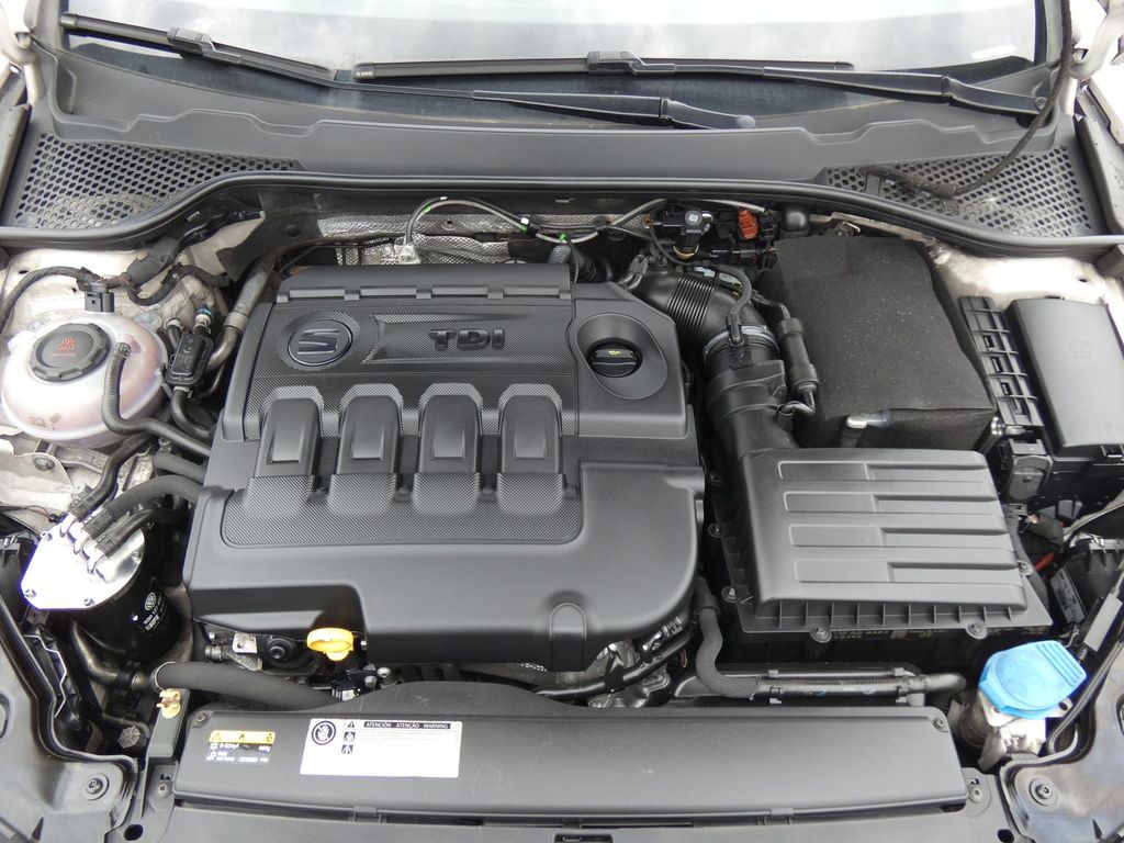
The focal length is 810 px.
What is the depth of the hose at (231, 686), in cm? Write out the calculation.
Endpoints: (155, 670), (334, 700)
Actual span ≈ 19.4 cm
Span in the image = √((334 - 155)² + (700 - 670)²) = 181 px
Distance = focal length × actual span / span in the image = 810 × 19.4 / 181 = 86.8 cm
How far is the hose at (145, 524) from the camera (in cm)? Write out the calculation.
Endpoints: (97, 545), (187, 504)
Actual span ≈ 10.5 cm
Span in the image = √((187 - 97)² + (545 - 504)²) = 99 px
Distance = focal length × actual span / span in the image = 810 × 10.5 / 99 = 85.9 cm
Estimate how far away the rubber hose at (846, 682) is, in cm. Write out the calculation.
Endpoints: (694, 591), (960, 690)
Actual span ≈ 30.5 cm
Span in the image = √((960 - 694)² + (690 - 591)²) = 284 px
Distance = focal length × actual span / span in the image = 810 × 30.5 / 284 = 87.0 cm
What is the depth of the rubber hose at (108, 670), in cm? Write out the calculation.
Endpoints: (70, 631), (151, 690)
Actual span ≈ 11.4 cm
Span in the image = √((151 - 70)² + (690 - 631)²) = 100 px
Distance = focal length × actual span / span in the image = 810 × 11.4 / 100 = 92.3 cm
